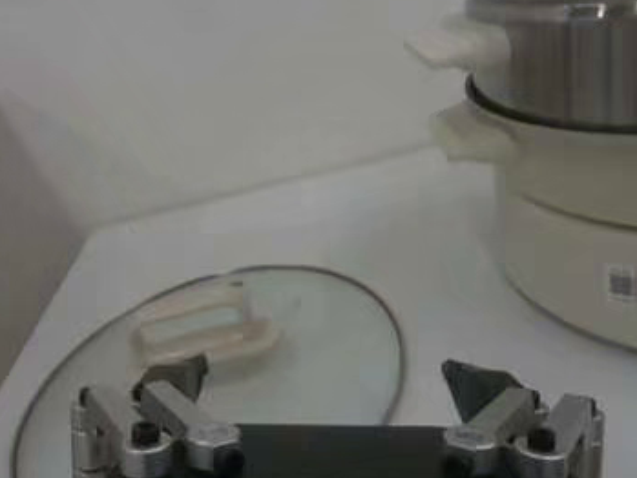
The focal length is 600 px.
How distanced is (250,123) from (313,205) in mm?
130

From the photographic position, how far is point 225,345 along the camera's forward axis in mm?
406

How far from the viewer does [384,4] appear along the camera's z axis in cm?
64.2

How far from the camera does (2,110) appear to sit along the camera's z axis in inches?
26.61

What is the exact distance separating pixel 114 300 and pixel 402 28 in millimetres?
417

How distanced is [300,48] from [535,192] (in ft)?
1.241

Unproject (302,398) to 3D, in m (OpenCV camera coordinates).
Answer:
(-0.011, 0.106, 0.404)

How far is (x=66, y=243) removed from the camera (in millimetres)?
755

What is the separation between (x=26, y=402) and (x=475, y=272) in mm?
364

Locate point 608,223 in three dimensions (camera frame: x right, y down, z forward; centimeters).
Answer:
(16.0, -0.9, 33.3)

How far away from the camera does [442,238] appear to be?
1.761 ft

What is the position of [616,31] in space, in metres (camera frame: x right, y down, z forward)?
(0.135, -0.094, 0.272)

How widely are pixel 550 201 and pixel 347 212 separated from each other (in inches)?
11.14

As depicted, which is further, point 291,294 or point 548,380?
point 291,294

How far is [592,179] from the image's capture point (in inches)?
12.70

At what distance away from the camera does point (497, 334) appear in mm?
415

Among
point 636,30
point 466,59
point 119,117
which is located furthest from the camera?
point 119,117

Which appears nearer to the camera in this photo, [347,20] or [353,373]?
[353,373]

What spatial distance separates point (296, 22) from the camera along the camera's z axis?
2.125 ft

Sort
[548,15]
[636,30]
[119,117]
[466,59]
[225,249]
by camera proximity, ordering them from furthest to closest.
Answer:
[119,117] > [225,249] > [466,59] > [548,15] > [636,30]

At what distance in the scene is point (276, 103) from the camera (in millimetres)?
687

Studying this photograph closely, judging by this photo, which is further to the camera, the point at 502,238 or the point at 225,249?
the point at 225,249

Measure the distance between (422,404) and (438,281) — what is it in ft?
0.419
